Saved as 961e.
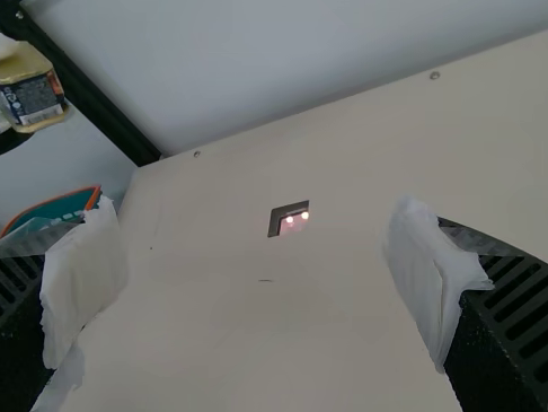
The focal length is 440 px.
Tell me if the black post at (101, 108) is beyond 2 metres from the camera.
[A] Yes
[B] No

[B] No

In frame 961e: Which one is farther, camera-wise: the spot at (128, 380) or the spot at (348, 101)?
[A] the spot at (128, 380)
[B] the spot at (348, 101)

[B] the spot at (348, 101)

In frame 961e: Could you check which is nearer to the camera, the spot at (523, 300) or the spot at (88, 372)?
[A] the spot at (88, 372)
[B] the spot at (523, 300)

[B] the spot at (523, 300)

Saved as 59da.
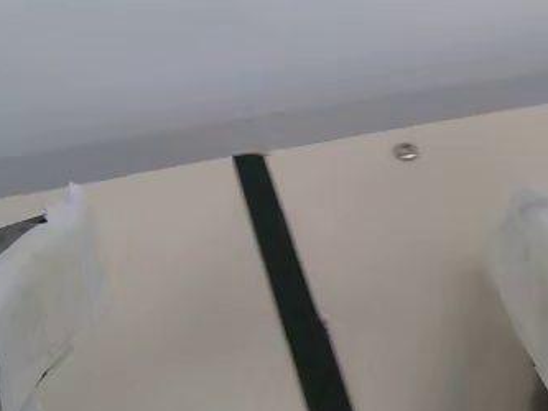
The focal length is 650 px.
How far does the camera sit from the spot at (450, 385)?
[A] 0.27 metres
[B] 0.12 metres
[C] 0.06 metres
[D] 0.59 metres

[A] 0.27 metres

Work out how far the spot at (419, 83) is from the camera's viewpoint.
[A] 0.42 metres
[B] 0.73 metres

[A] 0.42 metres

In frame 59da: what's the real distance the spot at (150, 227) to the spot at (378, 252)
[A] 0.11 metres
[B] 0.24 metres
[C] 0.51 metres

[A] 0.11 metres

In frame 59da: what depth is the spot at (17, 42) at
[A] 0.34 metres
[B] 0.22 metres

[A] 0.34 metres

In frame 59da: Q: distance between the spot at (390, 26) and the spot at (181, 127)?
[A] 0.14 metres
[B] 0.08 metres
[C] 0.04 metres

[A] 0.14 metres

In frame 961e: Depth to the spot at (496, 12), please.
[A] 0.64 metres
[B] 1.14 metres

[A] 0.64 metres

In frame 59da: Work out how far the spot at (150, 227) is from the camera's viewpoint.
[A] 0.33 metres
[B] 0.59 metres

[A] 0.33 metres

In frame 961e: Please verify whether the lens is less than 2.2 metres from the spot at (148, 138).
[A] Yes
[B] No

[A] Yes

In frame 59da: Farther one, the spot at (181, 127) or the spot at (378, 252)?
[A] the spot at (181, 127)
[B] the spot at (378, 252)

[A] the spot at (181, 127)

